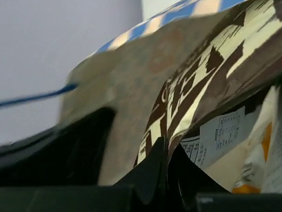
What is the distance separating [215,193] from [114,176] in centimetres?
22.1

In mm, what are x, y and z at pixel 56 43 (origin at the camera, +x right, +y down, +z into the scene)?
(-175, -131, 589)

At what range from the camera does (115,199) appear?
0.035 meters

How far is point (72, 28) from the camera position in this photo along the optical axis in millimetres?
604

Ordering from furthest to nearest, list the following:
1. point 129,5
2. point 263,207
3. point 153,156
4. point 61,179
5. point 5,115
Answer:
point 129,5 > point 5,115 > point 61,179 > point 153,156 > point 263,207

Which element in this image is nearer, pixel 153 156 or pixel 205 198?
pixel 205 198

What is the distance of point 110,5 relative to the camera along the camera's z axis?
0.645 m

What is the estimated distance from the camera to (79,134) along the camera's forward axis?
0.227 metres

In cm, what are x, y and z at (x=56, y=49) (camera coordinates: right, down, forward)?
(-17.5, -12.0, 59.0)

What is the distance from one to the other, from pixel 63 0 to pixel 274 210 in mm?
626

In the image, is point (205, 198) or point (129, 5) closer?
point (205, 198)

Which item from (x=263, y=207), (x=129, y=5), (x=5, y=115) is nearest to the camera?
(x=263, y=207)

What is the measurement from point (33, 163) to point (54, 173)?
0.023 metres

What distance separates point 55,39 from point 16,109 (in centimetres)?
16.1

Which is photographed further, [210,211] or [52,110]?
[52,110]

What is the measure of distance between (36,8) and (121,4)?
196mm

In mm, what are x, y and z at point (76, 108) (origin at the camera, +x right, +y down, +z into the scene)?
(-51, 2, 222)

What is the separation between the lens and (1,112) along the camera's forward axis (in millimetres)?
546

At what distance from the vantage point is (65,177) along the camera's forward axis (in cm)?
22.0

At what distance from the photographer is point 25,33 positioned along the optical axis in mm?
552

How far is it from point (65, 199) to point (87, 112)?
0.647ft

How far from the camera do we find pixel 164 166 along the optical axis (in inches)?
3.94

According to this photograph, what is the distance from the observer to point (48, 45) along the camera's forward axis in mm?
580
